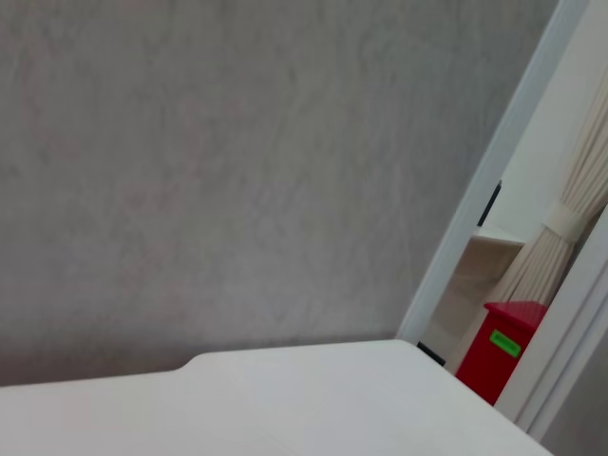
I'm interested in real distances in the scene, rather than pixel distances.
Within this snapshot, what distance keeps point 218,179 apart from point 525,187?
178.5 cm

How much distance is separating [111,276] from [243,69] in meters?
0.212

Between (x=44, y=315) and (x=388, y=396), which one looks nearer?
(x=44, y=315)

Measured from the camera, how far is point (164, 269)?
0.541 meters

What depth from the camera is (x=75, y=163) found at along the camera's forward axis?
17.24 inches

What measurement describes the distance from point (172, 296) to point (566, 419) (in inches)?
55.57

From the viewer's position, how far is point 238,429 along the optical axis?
50.9cm

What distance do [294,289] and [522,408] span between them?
1194 mm

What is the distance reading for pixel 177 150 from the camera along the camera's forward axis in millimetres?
485

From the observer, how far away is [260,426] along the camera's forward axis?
528 mm

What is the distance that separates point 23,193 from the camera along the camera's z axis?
42.5 cm

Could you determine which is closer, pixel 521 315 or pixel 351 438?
pixel 351 438

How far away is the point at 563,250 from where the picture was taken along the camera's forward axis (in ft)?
6.460

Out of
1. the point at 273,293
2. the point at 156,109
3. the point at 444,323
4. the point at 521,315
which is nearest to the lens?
the point at 156,109

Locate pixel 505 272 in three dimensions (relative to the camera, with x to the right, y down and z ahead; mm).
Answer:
(759, 152, 2124)

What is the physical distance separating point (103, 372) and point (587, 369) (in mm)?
1368

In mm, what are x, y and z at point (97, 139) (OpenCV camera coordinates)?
(-151, -69, 439)

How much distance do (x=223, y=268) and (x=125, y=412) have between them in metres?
0.170

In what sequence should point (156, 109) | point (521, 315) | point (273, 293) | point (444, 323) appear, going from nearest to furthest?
point (156, 109) < point (273, 293) < point (521, 315) < point (444, 323)

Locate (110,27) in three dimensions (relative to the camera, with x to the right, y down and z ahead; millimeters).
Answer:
(-130, -141, 406)

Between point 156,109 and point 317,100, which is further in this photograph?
point 317,100

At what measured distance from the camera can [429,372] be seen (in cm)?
78.2

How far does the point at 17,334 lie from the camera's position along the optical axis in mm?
481
